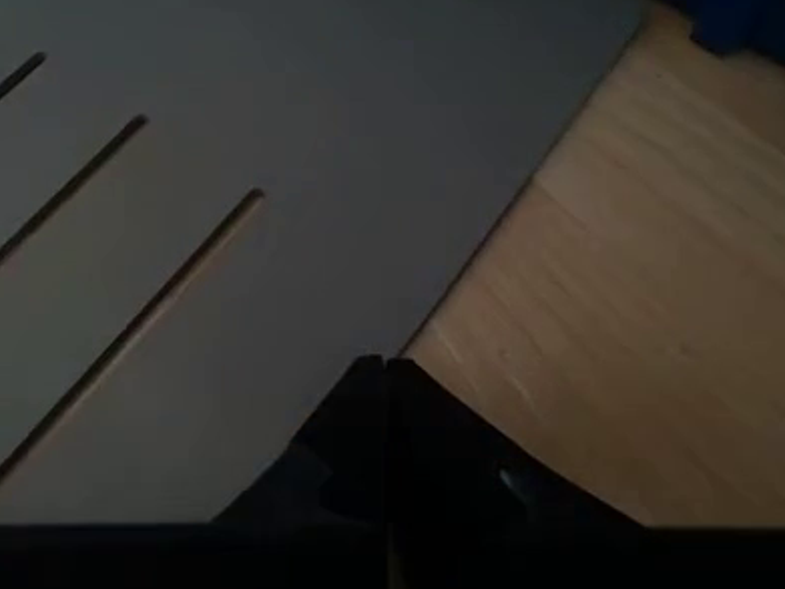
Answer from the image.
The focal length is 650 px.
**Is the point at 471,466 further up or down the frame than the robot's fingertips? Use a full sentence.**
The point at 471,466 is further down in the frame.

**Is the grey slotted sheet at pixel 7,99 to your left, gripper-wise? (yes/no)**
yes

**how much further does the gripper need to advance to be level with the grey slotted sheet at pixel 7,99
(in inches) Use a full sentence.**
The approach-axis offset between the TCP and the grey slotted sheet at pixel 7,99 is 2.4 in.

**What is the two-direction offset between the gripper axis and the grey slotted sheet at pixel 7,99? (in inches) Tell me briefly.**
It's 3.3 in to the left and 1.6 in up.

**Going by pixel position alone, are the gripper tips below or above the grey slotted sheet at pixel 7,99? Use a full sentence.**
The gripper tips appear below the grey slotted sheet at pixel 7,99 in the photo.

